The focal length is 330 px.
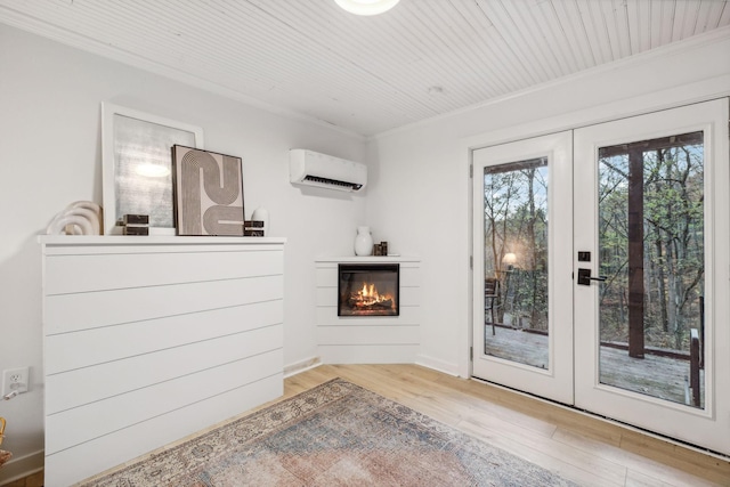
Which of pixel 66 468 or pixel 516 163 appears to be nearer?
pixel 66 468

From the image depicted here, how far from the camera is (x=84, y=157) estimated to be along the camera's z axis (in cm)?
196

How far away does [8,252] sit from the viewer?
172cm

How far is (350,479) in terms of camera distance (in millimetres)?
1693

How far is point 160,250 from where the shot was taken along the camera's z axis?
1.97 meters

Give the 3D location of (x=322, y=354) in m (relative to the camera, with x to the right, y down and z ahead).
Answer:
(-0.43, 1.10, 3.27)

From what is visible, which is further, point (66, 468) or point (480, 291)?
point (480, 291)

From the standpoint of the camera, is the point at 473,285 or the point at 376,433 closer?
the point at 376,433

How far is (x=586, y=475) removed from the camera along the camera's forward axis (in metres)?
1.72

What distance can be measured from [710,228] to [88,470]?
3655mm

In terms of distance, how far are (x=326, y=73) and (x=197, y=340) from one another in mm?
2007

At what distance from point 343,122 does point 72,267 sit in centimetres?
246

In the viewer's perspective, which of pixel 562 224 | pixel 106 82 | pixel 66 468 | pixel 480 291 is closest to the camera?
pixel 66 468

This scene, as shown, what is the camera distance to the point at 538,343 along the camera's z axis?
258 cm

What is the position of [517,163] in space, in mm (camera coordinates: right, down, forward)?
(1248, -654, 2691)

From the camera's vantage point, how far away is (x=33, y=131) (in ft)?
5.89

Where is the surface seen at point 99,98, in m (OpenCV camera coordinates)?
(-1.62, -0.89, 2.01)

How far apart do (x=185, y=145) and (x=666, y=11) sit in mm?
2942

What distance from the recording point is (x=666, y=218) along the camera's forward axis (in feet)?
6.72

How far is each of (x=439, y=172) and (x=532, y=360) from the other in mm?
1794

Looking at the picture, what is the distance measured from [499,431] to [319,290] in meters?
1.90

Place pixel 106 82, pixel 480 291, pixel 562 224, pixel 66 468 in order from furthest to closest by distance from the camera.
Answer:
pixel 480 291 > pixel 562 224 > pixel 106 82 > pixel 66 468

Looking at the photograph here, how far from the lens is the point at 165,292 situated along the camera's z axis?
1.99 m
